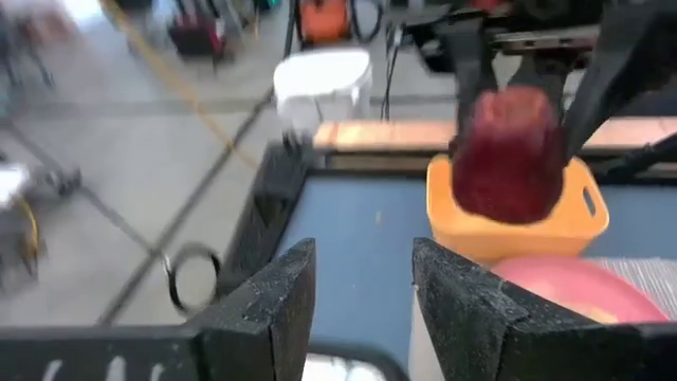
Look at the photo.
proximity winner the apple at pixel (x=509, y=153) vs the spot at (x=214, y=204): the apple at pixel (x=509, y=153)
the spot at (x=217, y=235) camera range: 1768 millimetres
depth order the spot at (x=377, y=241) vs the spot at (x=653, y=333) - farther: the spot at (x=377, y=241)
estimated depth of the spot at (x=554, y=277): 409 millimetres
the spot at (x=202, y=86) distance from viewpoint: 3169 millimetres
